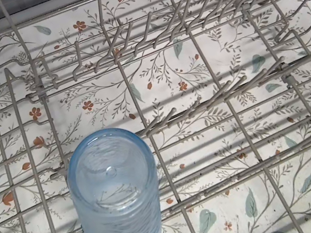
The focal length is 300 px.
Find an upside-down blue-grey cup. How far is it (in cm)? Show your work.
Location: (116, 205)
Edges: (75, 207), (158, 191)
Size in pixels = sqrt((158 - 75)^2 + (207 - 191)^2) = 85 px
True size: about 5.9 cm
Distance = focal length * true size / size in pixels = 300 * 5.9 / 85 = 20.8 cm
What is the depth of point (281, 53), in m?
0.451
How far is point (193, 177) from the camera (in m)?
0.384
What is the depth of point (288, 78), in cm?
39.1
